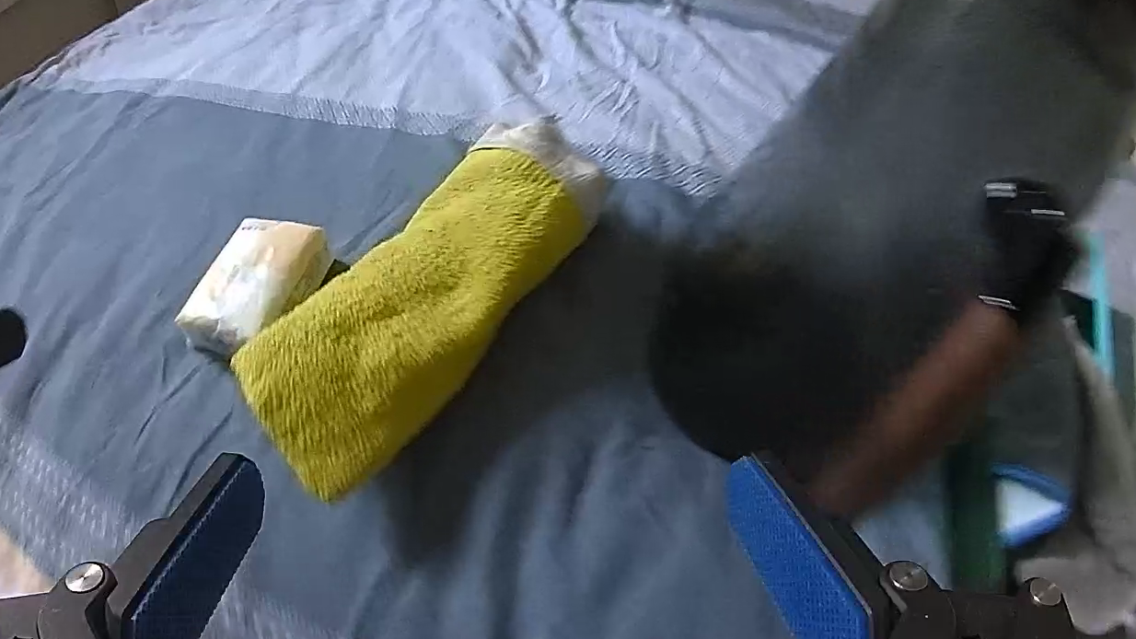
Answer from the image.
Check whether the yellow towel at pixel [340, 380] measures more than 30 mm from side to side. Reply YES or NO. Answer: YES
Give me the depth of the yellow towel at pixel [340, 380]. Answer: 191 mm
